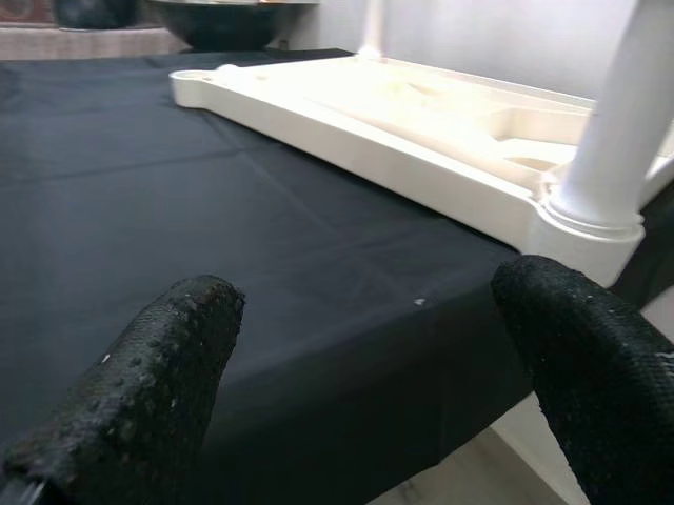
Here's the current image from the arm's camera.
Depth comparison of the spot at pixel (475, 471) and the spot at pixel (606, 383): the farther is the spot at pixel (475, 471).
The z-distance from the camera to the spot at pixel (625, 79) is twenty-one centimetres.
The distance from the camera to the spot at pixel (21, 221) is twenty-six centimetres.
Relative to the camera, the spot at pixel (448, 241) sits at a depth of twenty-eight centimetres.
